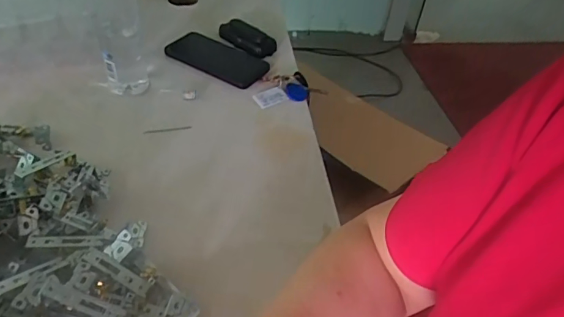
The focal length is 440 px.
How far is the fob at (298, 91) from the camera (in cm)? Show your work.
Edges: (284, 92), (309, 92)
Physical span: about 3.8 cm
Apparent span = 309 - 284 = 25 px
Depth = focal length * physical span / apparent span = 440 * 3.8 / 25 = 66.9 cm
